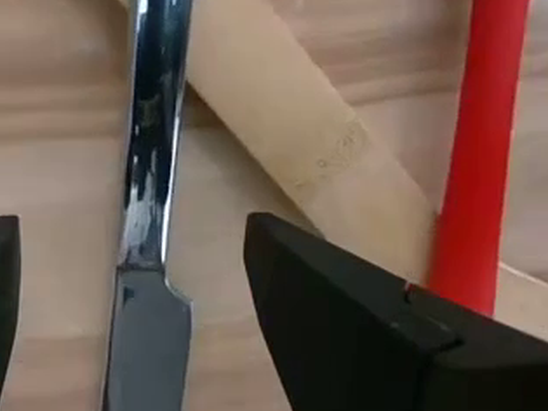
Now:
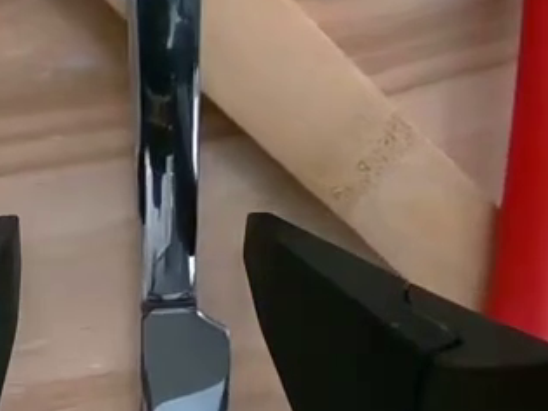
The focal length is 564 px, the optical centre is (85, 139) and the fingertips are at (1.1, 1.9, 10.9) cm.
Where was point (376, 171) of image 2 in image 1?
[333, 169]
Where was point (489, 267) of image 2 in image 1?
[430, 267]
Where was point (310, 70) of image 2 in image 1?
[284, 75]
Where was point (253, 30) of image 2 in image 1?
[238, 33]
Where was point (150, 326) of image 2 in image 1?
[121, 293]
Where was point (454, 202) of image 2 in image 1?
[402, 206]
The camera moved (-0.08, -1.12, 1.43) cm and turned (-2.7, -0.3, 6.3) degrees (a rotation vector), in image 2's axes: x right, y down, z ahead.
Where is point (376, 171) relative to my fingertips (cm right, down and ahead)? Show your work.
Match in image 1: (333, 169)
Lens distortion: small
With the camera's turn undone = (333, 169) rotated by (2.7, 0.3, -6.3) degrees = (337, 115)
Disparity in y = 115 − 171 = -56 px
Pixels from centre = 115 − 139 = -24 px
Depth = (focal length × move down − pixels from centre × move ahead) / disparity = (564 × (-1.12) − (-24) × 1.43) / (-56) = (-631.68 − (-34.32)) / (-56) = -597.36 / (-56) = 10.7 cm
Right of the camera = (x − centre x) × depth / focal length = (376 − 85) × 10.7 / 564 = 5.5 cm
Down from the camera = (y − centre y) × depth / focal length = (171 − 139) × 10.7 / 564 = 0.6 cm
From the fingertips = (right, down, depth) − fingertips = (5.5, 0.6, 10.7) − (1.1, 1.9, 10.9) = (4.4, -1.3, -0.2) cm
Is that point where the fingertips would close? maybe
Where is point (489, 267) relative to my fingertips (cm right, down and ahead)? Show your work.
Match in image 1: (430, 267)
Lens distortion: small
With the camera's turn undone = (430, 267) rotated by (2.7, 0.3, -6.3) degrees = (442, 201)
Disparity in y = 201 − 267 = -66 px
Pixels from centre = 201 − 139 = 62 px
Depth = (focal length × move down − pixels from centre × move ahead) / disparity = (564 × (-1.12) − 62 × 1.43) / (-66) = (-631.68 − 88.66) / (-66) = -720.34 / (-66) = 10.9 cm
Right of the camera = (x − centre x) × depth / focal length = (489 − 85) × 10.9 / 564 = 7.8 cm
Down from the camera = (y − centre y) × depth / focal length = (267 − 139) × 10.9 / 564 = 2.5 cm
From the fingertips = (right, down, depth) − fingertips = (7.8, 2.5, 10.9) − (1.1, 1.9, 10.9) = (6.7, 0.6, 0.0) cm
Is that point where the fingertips would close? no
